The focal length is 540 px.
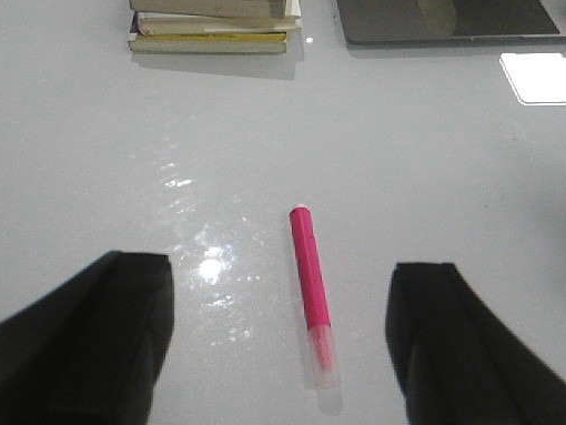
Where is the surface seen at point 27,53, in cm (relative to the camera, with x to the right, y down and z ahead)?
(-24.7, -15.3, 52.1)

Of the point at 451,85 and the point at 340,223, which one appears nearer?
the point at 340,223

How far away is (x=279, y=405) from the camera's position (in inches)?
13.30

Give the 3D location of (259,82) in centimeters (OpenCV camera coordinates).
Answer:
(-2.3, -12.3, 50.7)

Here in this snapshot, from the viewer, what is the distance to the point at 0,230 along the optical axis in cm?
40.4

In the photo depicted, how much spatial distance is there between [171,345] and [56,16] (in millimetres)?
387

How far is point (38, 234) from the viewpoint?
40.2 cm

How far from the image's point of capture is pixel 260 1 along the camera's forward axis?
1.606 ft

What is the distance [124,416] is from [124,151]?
0.394 m

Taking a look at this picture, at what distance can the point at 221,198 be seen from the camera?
42.6 centimetres

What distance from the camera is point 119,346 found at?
0.286 feet

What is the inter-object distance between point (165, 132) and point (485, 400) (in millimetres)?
420

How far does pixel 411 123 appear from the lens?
479 millimetres

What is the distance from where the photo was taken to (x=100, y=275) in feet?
0.336

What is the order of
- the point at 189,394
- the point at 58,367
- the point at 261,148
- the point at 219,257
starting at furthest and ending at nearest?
the point at 261,148, the point at 219,257, the point at 189,394, the point at 58,367

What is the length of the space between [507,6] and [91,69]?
0.437 meters

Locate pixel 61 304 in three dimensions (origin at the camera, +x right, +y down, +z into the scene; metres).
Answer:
(-0.036, 0.015, 0.090)

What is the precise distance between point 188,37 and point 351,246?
0.878 feet

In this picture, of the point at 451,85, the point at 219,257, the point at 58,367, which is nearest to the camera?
the point at 58,367

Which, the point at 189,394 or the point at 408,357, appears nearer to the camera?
the point at 408,357

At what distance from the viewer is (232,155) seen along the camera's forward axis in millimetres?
452

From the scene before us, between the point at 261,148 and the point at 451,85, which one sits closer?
the point at 261,148

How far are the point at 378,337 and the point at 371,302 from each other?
0.082 ft
